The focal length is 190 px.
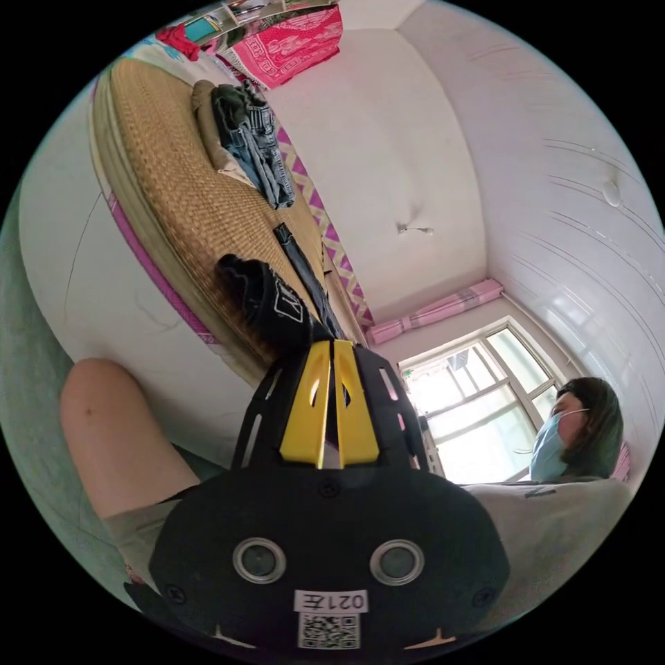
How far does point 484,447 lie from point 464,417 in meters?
0.413

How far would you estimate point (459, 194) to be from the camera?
180.5cm

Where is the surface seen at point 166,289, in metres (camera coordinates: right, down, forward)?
(-0.176, -0.051, 0.154)

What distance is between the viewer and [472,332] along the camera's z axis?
7.418 ft

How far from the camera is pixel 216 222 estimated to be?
23.1 centimetres

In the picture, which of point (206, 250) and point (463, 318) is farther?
point (463, 318)

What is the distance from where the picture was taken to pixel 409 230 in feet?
7.088

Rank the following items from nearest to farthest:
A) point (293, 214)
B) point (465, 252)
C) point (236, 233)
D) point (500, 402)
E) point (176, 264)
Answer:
1. point (176, 264)
2. point (236, 233)
3. point (293, 214)
4. point (500, 402)
5. point (465, 252)

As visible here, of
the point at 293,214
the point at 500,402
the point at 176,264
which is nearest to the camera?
the point at 176,264

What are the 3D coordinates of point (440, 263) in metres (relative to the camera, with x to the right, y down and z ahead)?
(1.502, -1.068, 2.444)

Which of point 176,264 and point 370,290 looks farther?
point 370,290

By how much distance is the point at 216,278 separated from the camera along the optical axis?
0.641 ft

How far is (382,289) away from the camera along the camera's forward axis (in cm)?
268.1

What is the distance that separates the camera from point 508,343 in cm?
205.5

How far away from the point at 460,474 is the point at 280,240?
2.347m

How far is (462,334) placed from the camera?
2309 millimetres

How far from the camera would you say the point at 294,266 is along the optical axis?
543 mm

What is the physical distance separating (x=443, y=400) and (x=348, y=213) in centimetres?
245.4

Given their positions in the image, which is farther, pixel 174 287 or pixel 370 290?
pixel 370 290

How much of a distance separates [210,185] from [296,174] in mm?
2110

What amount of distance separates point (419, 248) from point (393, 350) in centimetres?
143.8

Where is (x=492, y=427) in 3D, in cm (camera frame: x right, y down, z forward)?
(170.5, 95.8, 156.8)

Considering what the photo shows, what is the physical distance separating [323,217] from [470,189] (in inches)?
79.30
